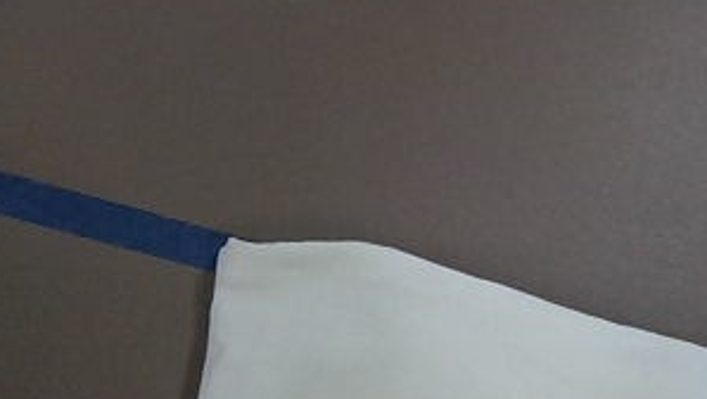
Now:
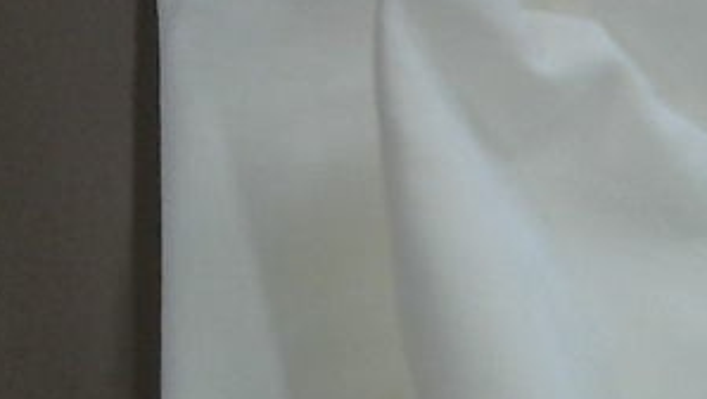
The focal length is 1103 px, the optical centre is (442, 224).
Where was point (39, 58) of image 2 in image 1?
[109, 375]
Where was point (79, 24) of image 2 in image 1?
[149, 349]
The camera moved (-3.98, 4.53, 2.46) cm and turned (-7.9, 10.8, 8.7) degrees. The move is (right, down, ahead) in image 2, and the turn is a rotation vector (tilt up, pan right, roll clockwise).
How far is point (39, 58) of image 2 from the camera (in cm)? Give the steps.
Match in image 1: (109, 375)
Lens distortion: small
Without the rotation = (109, 375) rotated by (7.9, -10.8, -8.7) degrees = (-110, 296)
Shift in y = 296 − 58 = 238 px
Pixels from centre = 296 − 224 = 72 px
Depth = (focal length × move down − pixels from centre × move ahead) ÷ shift = (1103 × 4.53 − 72 × 2.46) ÷ 238 = (4996.59 − 177.12) ÷ 238 = 4819.47 ÷ 238 = 20.2 cm
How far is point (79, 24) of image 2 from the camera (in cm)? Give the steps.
Match in image 1: (149, 349)
Lens distortion: small
Without the rotation = (149, 349) rotated by (7.9, -10.8, -8.7) degrees = (-71, 262)
Shift in y = 262 − 24 = 238 px
Pixels from centre = 262 − 224 = 38 px
Depth = (focal length × move down − pixels from centre × move ahead) ÷ shift = (1103 × 4.53 − 38 × 2.46) ÷ 238 = (4996.59 − 93.48) ÷ 238 = 4903.11 ÷ 238 = 20.6 cm
